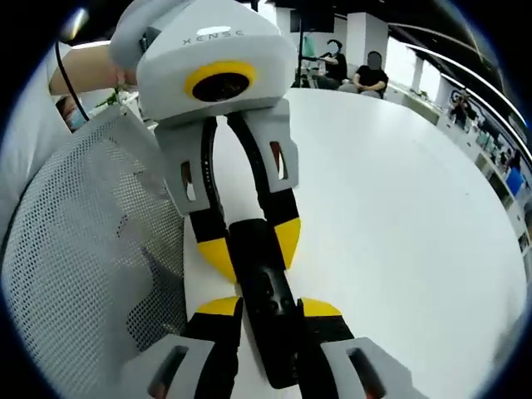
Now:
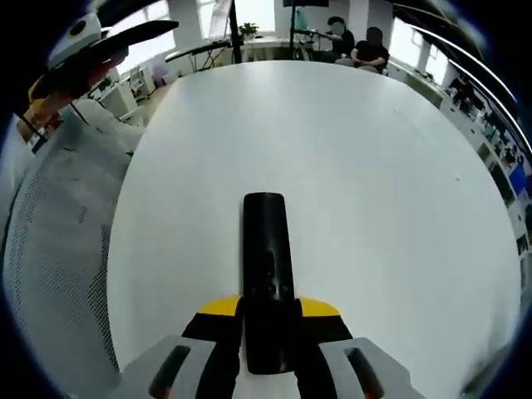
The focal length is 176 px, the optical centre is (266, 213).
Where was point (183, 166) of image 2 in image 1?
hidden
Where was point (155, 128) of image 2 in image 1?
hidden
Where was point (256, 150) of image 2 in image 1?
[336, 176]
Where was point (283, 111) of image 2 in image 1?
[339, 141]
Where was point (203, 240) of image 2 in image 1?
[321, 259]
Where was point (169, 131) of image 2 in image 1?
[229, 148]
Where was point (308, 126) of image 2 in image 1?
[365, 156]
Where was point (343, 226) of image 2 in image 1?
[414, 237]
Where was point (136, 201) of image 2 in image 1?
hidden
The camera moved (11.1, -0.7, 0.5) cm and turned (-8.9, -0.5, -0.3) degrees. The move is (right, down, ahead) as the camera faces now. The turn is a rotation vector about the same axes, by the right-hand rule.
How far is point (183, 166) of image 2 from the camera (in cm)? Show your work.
Match in image 1: hidden, so can't triangulate
Depth ≈ 20.2 cm
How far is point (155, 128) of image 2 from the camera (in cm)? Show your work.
Match in image 1: hidden, so can't triangulate
Depth ≈ 26.3 cm
